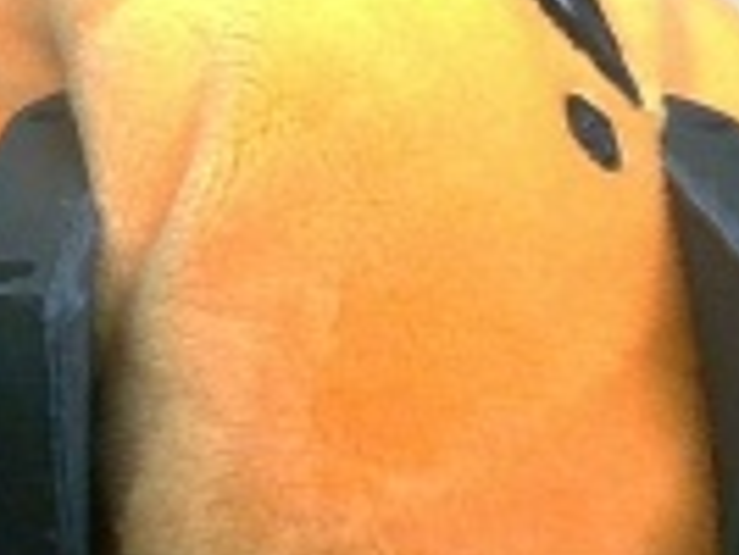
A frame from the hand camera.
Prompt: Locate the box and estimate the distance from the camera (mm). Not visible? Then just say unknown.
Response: unknown

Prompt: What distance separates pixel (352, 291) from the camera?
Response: 81 millimeters

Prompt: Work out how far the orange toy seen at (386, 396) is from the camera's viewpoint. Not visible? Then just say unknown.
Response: 81 millimeters

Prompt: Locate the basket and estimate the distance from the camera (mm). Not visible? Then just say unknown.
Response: unknown

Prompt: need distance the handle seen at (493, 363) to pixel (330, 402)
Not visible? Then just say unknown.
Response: unknown

